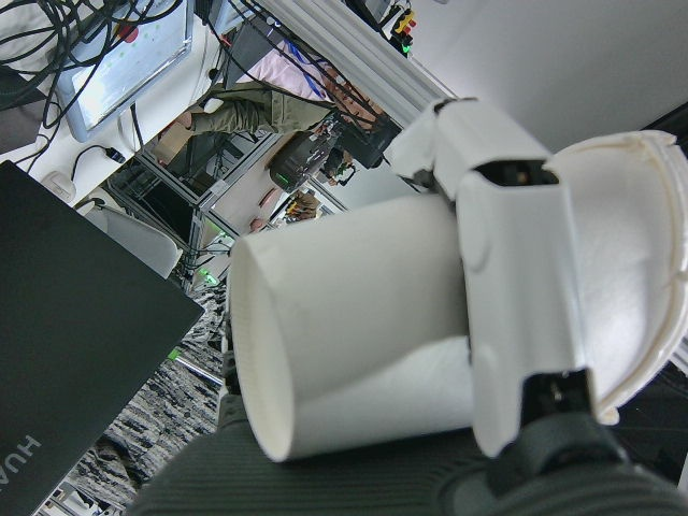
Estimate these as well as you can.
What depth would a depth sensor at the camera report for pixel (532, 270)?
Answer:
Roughly 8.4 cm from the viewpoint.
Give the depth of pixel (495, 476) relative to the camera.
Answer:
It's 8.5 cm away.
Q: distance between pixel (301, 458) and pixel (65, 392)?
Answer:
Roughly 53.4 cm in a straight line.
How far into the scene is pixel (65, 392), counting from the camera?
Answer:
About 54.1 cm.
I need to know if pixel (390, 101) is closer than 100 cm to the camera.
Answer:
yes
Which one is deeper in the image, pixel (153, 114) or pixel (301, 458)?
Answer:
Pixel (153, 114) lies farther out.
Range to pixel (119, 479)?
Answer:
102.3 cm or so.
